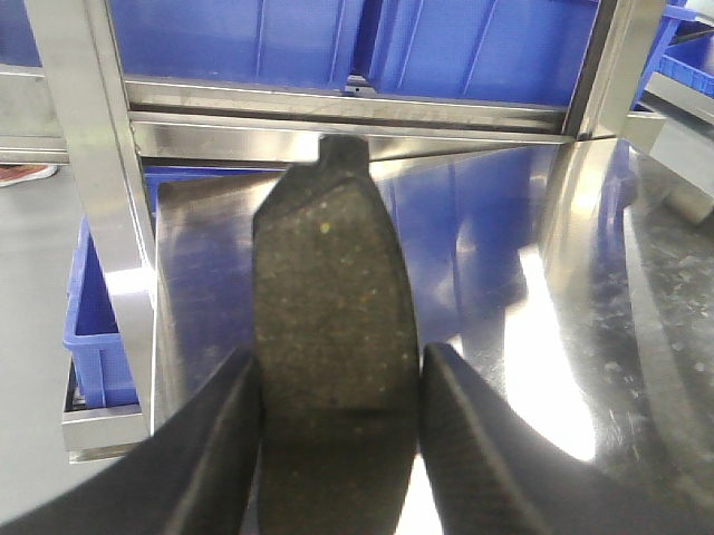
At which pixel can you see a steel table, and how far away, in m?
(536, 290), 0.479 m
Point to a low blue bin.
(95, 336)
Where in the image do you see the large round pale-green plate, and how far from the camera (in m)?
This image doesn't seem to have a large round pale-green plate in it.
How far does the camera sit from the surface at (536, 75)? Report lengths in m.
0.765 m.
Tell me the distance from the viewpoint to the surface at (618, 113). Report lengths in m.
0.728 m.
